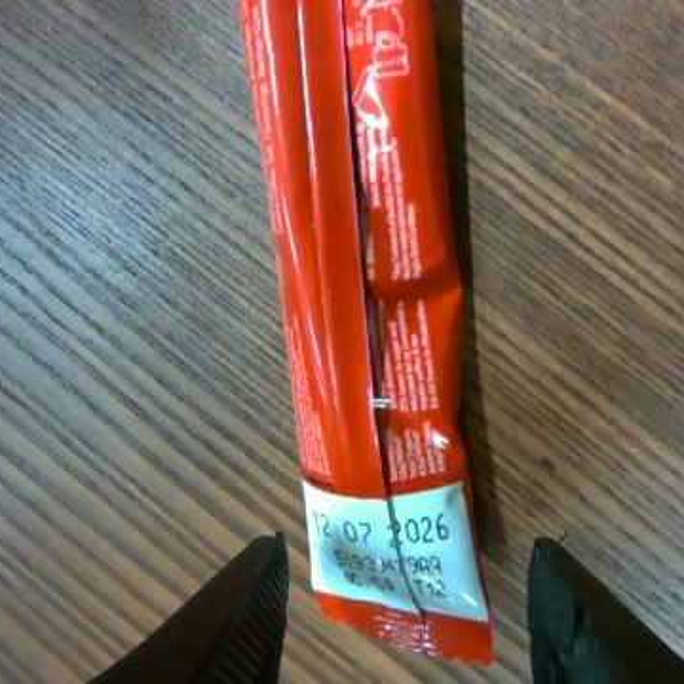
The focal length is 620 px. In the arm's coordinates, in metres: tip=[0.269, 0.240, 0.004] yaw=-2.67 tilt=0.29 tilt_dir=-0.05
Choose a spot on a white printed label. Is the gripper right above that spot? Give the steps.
White printed label: pixel (394, 551)
Going straight down, the gripper lands at: (408, 558)
Gap right in the image ≈ -0.002 m
Gap up in the image ≈ 0.001 m
Image right, in the arm's axes = (cos(yaw), sin(yaw)) = (cos(-2.67), sin(-2.67)) = (-0.891, -0.454)
Image up, in the arm's axes = (-sin(yaw), cos(yaw)) = (0.454, -0.891)
Move = gap right × image right + gap up × image up = -0.002 × (-0.891, -0.454) + 0.001 × (0.454, -0.891) = (0.002, 0.000) m
Goal = tip + move = (0.269, 0.240) + (0.002, 0.000) = (0.271, 0.240) m
Distance to move = √(0.002² + 0.000²) = 0.002 m
Lined up (within 0.02 m)? 0.002 < 0.02, so yes
